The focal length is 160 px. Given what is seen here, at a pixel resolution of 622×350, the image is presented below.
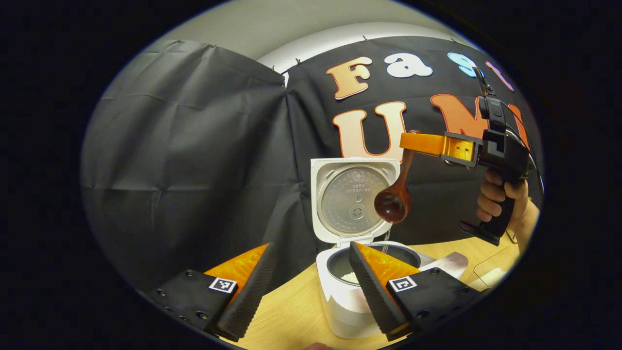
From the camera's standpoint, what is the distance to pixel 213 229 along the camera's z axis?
48.7cm

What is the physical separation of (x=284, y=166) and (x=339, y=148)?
0.299 meters

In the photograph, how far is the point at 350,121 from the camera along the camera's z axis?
25.18 inches

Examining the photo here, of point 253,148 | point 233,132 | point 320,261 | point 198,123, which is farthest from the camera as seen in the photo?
point 253,148

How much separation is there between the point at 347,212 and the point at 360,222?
56 millimetres

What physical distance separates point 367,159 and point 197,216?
1.965ft

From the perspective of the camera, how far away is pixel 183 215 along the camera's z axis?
40.1 centimetres

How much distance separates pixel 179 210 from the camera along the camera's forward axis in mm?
392

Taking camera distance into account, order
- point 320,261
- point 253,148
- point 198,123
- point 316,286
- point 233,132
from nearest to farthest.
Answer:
point 320,261, point 316,286, point 198,123, point 233,132, point 253,148

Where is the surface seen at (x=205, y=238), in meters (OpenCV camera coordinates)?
(-0.405, 0.267, 0.454)

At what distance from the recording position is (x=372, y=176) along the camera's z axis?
36.9 centimetres

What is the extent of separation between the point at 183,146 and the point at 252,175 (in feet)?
1.121

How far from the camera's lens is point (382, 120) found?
54.4cm

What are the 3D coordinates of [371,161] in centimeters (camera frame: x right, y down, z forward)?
(14.8, -4.6, 35.2)

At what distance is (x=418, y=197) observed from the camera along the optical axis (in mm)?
489

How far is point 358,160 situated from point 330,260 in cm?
27.0

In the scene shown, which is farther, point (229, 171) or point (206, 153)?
point (229, 171)

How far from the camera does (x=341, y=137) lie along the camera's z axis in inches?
26.79

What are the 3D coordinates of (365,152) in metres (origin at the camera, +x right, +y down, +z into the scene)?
(0.229, -0.120, 0.608)

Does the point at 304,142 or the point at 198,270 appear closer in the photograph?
the point at 198,270

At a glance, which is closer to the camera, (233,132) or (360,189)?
(360,189)

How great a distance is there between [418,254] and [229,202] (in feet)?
2.138

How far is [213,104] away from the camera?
0.530m
